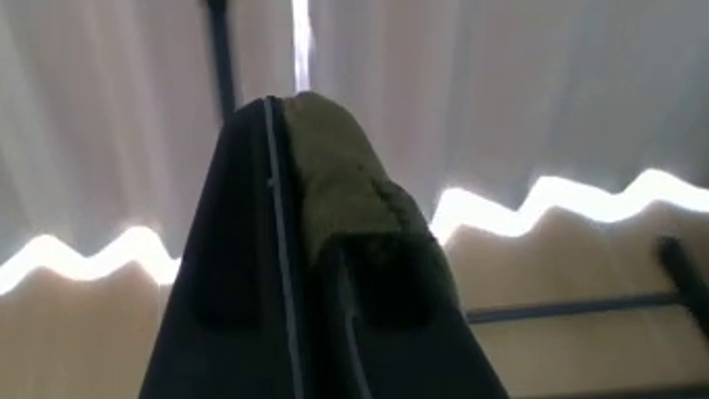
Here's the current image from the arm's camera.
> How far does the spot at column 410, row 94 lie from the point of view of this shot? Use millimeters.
It's roughly 952 mm from the lens.
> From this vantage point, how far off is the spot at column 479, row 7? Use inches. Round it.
Roughly 34 in.
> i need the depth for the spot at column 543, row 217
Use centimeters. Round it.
It's about 120 cm away.
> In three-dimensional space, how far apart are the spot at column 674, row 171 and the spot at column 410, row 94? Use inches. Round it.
roughly 20 in
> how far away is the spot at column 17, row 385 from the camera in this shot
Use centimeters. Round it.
About 96 cm.
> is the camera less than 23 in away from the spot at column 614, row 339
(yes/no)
No.
